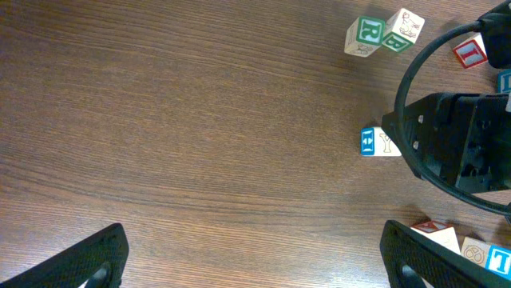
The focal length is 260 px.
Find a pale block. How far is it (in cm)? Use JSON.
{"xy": [377, 144], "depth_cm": 27.2}
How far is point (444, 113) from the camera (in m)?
0.179
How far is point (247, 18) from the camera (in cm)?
30.2
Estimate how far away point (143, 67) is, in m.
0.289
